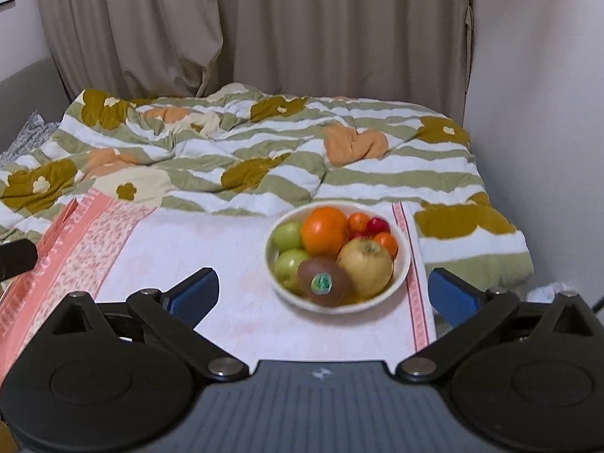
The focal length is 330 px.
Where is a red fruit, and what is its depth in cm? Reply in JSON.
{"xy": [376, 225], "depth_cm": 46.0}
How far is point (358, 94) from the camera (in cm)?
151.4
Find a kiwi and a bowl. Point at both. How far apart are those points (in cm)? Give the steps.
Kiwi: at (324, 283), depth ≈ 34.7 cm
Bowl: at (403, 259), depth ≈ 42.6 cm
Difference in the image plane ≈ 10.6 cm
Depth difference = 42.6 − 34.7 = 7.9 cm
Total distance = √(difference in the image plane² + depth difference²) = √(10.6² + 7.9²) = 13.2 cm
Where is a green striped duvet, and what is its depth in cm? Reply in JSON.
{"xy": [165, 151], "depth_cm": 104.1}
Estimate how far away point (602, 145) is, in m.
0.532
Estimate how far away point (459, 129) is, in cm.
117.3
